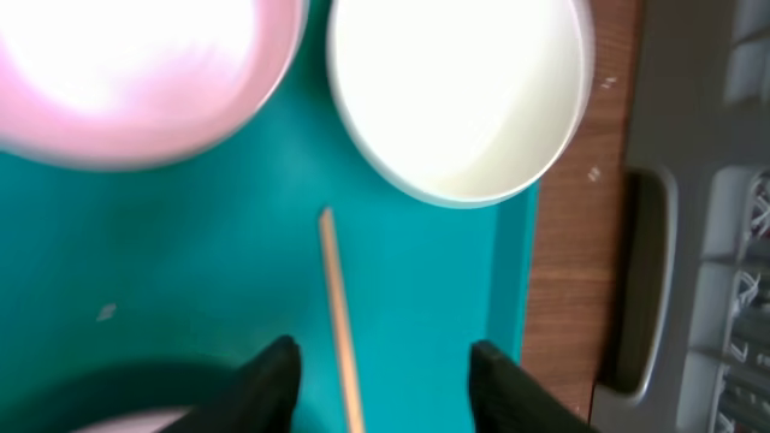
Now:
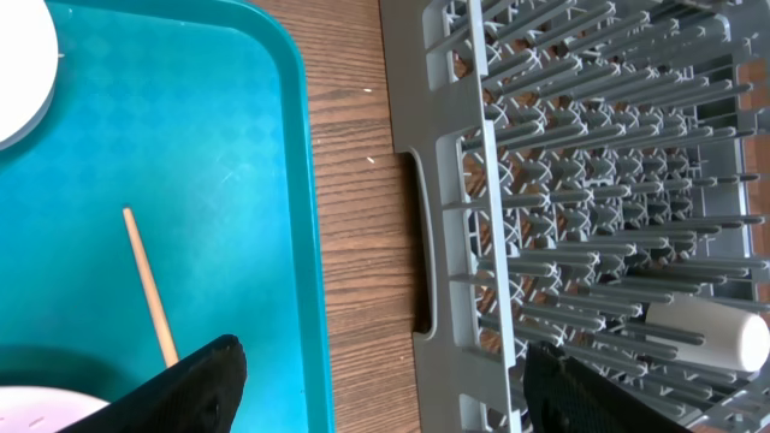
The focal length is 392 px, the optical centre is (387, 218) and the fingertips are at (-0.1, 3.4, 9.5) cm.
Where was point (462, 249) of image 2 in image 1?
[721, 317]
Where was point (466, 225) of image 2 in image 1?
[734, 290]
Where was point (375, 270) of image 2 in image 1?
[572, 305]
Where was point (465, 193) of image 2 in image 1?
[743, 246]
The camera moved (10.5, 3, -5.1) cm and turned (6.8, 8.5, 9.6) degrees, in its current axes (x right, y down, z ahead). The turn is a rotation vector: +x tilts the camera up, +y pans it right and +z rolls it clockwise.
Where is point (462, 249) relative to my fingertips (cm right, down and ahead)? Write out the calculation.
Match in image 1: (721, 317)
Lens distortion: small
Without the rotation = (721, 317) rotated by (-6.8, -8.5, -9.6) degrees = (653, 306)
Shift in x = 653 - 462 = 191 px
Pixels from centre = 653 - 387 = 266 px
Depth = (focal length * move right - pixels from centre * move ahead) / shift = (392 * 10.5 - 266 * (-5.1)) / 191 = (4116 - (-1356.6)) / 191 = 5472.6 / 191 = 28.7 cm
Right of the camera = (x - centre x) * depth / focal length = (462 - 387) * 28.7 / 392 = 5.5 cm
Down from the camera = (y - centre y) * depth / focal length = (249 - 218) * 28.7 / 392 = 2.3 cm
Offset = (right, down, depth) - fingertips = (5.5, 2.3, 28.7) - (-0.1, 3.4, 9.5) = (5.6, -1.1, 19.2) cm
Would the fingertips close on that exact spot? no
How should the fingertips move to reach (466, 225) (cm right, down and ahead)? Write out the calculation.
Match in image 1: (734, 290)
Lens distortion: small
Without the rotation = (734, 290) rotated by (-6.8, -8.5, -9.6) degrees = (657, 279)
Shift in x = 657 - 466 = 191 px
Pixels from centre = 657 - 387 = 270 px
Depth = (focal length * move right - pixels from centre * move ahead) / shift = (392 * 10.5 - 270 * (-5.1)) / 191 = (4116 - (-1377)) / 191 = 5493 / 191 = 28.8 cm
Right of the camera = (x - centre x) * depth / focal length = (466 - 387) * 28.8 / 392 = 5.8 cm
Down from the camera = (y - centre y) * depth / focal length = (225 - 218) * 28.8 / 392 = 0.5 cm
Offset = (right, down, depth) - fingertips = (5.8, 0.5, 28.8) - (-0.1, 3.4, 9.5) = (5.9, -2.9, 19.3) cm
Would the fingertips close on that exact spot? no
